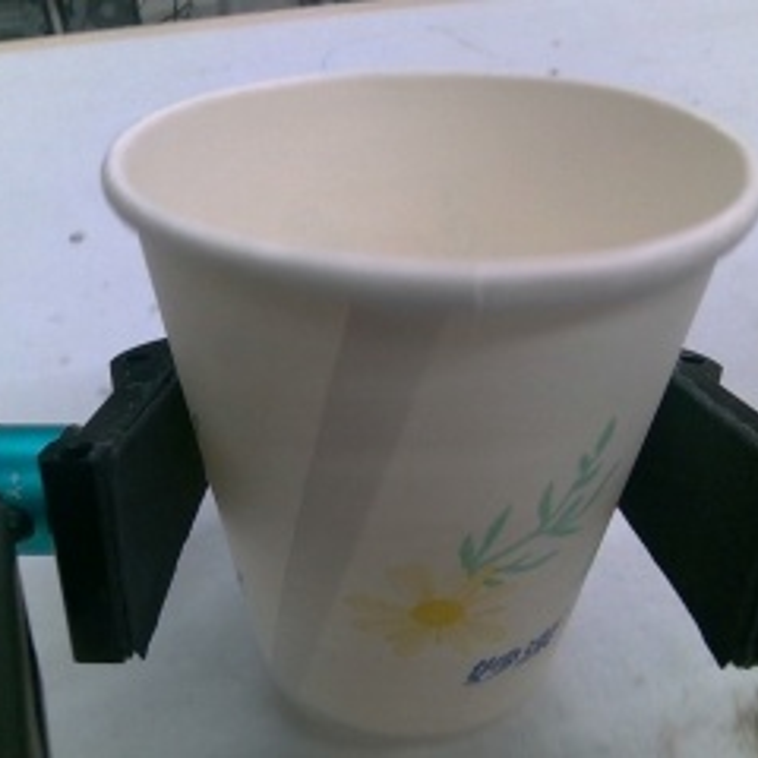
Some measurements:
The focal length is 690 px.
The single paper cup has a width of 5.7 cm.
